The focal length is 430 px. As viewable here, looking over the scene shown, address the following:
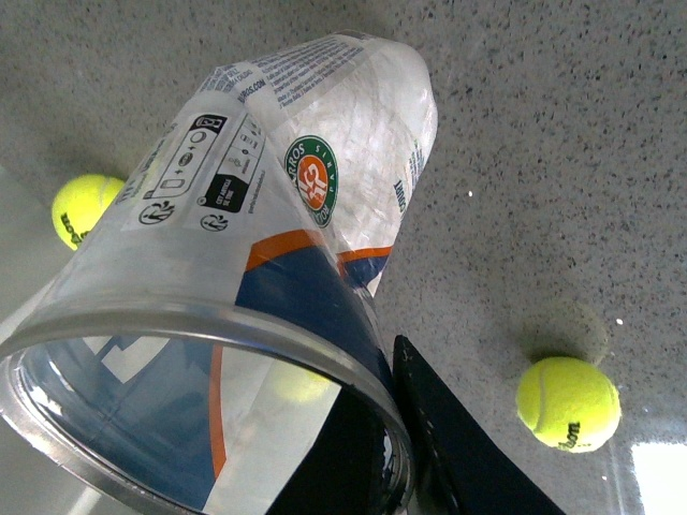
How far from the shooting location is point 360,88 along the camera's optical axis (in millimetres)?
151

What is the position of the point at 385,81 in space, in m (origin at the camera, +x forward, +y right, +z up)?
(0.170, 0.017, 0.073)

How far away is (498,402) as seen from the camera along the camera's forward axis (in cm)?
39.4

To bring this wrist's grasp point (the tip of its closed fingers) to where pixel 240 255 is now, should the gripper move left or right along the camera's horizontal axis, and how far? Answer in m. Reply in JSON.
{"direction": "left", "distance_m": 0.025}

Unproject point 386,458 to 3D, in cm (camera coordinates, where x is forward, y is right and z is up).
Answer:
(7.9, 0.8, -3.6)

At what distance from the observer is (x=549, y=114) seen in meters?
0.23

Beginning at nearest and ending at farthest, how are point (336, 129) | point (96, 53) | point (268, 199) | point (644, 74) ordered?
point (268, 199) → point (336, 129) → point (644, 74) → point (96, 53)

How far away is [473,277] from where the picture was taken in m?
0.31

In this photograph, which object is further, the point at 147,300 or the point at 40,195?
the point at 40,195

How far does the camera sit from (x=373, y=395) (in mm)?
70

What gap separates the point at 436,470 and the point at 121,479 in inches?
3.01

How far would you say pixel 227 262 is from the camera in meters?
0.07

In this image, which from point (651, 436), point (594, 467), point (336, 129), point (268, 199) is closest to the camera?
point (268, 199)

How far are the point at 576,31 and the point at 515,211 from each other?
0.10 m

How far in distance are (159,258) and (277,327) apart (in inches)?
0.85

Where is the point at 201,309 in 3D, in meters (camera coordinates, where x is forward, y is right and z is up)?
(0.061, -0.020, -0.006)

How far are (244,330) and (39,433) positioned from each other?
0.06m

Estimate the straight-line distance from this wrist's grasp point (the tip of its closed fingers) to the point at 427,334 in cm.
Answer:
27.6

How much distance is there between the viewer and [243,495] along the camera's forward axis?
0.11 m

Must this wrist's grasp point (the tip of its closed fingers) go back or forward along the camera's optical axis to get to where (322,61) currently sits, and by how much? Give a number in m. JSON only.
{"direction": "forward", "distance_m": 0.046}

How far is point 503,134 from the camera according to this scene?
243 millimetres

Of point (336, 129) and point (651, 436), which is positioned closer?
point (336, 129)

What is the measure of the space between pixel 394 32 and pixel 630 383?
310mm

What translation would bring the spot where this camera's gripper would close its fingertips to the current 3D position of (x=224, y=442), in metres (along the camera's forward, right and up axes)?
(0.011, -0.040, -0.026)

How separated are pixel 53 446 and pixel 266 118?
0.290 ft

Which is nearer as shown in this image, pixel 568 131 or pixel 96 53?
pixel 568 131

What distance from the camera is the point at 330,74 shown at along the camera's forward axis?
0.14m
